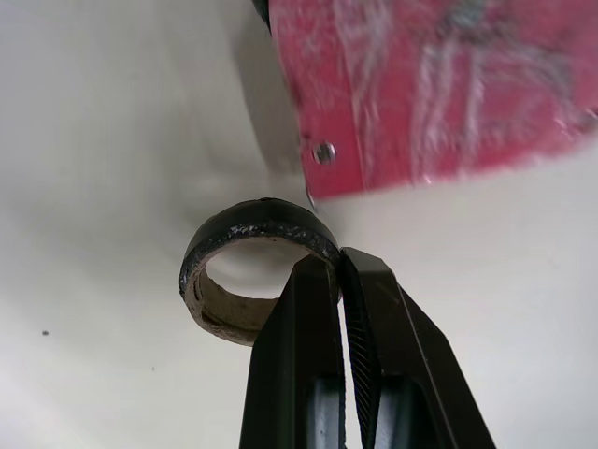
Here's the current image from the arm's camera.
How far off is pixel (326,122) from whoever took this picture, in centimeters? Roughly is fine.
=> 7 cm
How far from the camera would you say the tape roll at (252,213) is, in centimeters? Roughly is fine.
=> 8 cm
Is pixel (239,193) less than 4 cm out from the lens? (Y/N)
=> N
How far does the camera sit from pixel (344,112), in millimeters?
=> 66 mm
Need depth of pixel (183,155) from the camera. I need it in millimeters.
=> 93 mm
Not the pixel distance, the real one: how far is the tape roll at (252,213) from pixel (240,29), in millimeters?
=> 38 mm
